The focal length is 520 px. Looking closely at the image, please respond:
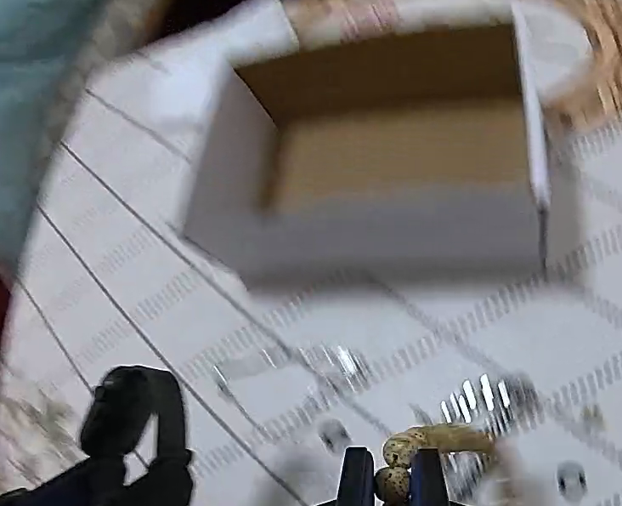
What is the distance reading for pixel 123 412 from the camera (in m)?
0.184

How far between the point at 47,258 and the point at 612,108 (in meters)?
0.446

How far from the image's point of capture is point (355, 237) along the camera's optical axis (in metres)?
0.255

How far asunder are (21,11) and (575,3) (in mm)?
534

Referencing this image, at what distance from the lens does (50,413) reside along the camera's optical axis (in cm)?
34.9

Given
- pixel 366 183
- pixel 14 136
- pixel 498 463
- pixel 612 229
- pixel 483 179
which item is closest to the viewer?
pixel 498 463

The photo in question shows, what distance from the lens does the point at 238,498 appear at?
0.865ft

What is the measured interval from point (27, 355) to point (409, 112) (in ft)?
1.138

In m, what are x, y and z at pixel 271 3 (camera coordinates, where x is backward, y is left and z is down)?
(-0.404, 0.039, -0.209)

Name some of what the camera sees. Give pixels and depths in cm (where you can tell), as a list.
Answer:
- wooden bead bracelet [438, 440]
- open white cardboard box [387, 241]: 25.5 cm

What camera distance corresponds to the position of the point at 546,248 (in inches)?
9.98

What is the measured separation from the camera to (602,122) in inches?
10.65

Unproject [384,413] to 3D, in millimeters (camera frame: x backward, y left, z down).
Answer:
(-252, -36, 80)

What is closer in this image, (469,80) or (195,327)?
(469,80)

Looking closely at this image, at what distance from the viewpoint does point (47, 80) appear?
49.2 cm

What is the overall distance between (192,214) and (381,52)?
0.463 feet

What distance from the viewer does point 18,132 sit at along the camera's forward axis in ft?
1.498

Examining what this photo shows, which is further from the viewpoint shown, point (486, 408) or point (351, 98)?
point (351, 98)
